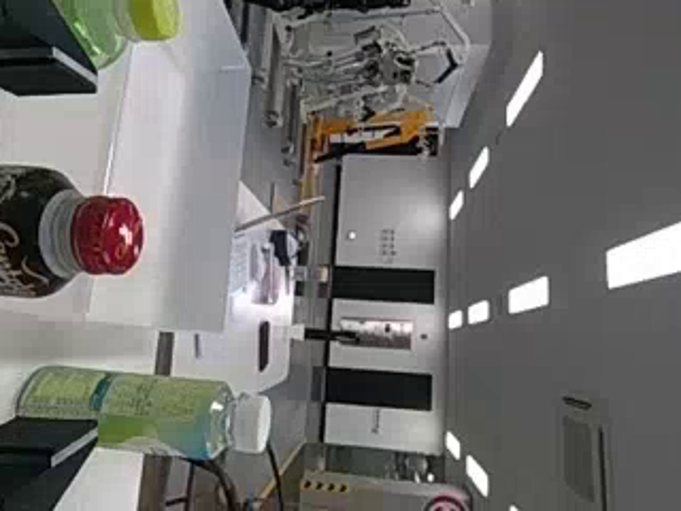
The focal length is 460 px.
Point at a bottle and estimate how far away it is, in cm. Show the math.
Pixel: (24, 233)
Opposite edges: (33, 297), (38, 169)
Apparent size = √((38 − 33)² + (297 − 169)²) = 128 px
True size ≈ 6.3 cm
Depth = focal length × true size ÷ apparent size = 460 × 6.3 ÷ 128 = 22.6 cm
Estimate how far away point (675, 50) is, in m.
2.680
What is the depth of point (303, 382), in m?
8.452
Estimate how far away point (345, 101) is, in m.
5.754
